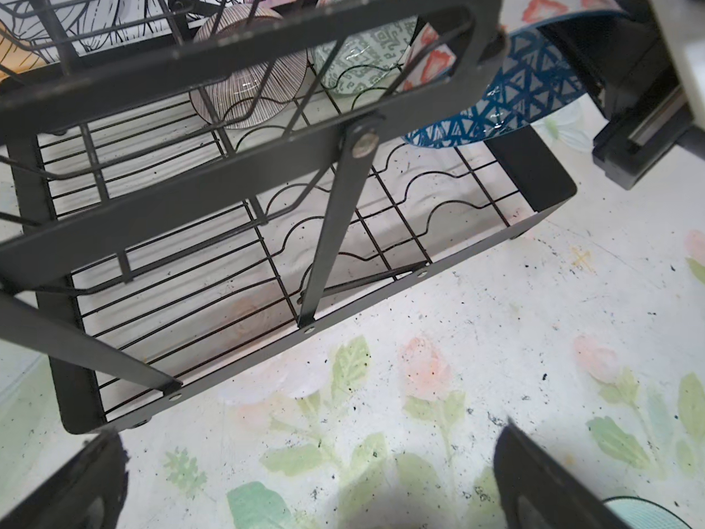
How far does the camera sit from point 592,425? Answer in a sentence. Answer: The z-distance from the camera to point 592,425 is 346 mm.
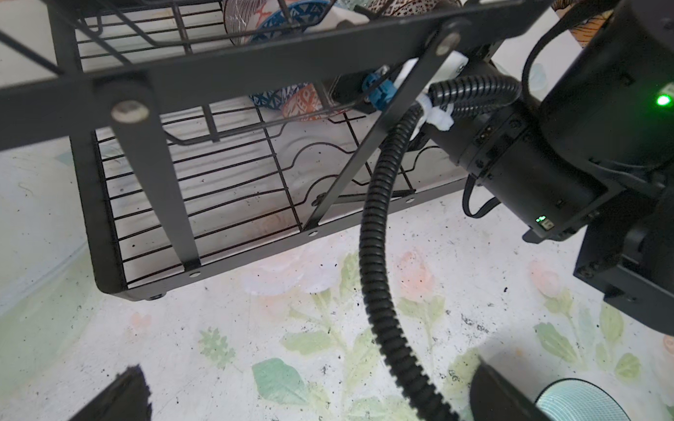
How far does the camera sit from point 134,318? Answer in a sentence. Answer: The z-distance from the camera to point 134,318 is 265 mm.
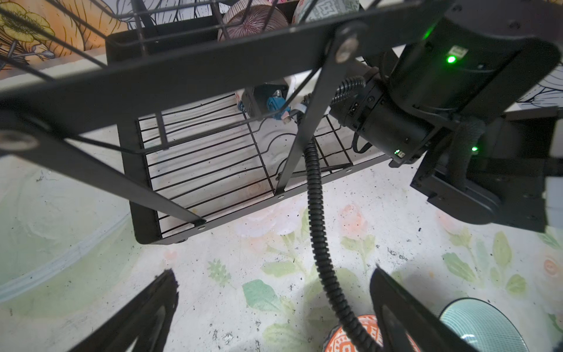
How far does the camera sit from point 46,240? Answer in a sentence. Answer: The z-distance from the camera to point 46,240 is 249 mm.
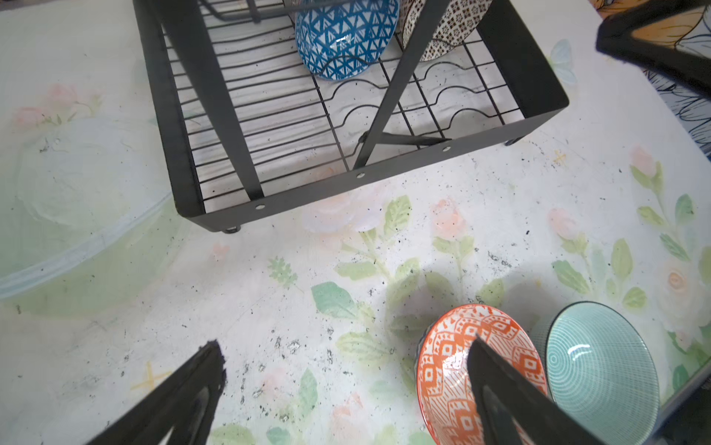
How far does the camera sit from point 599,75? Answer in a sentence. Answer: The z-distance from the camera to point 599,75 is 402 mm.
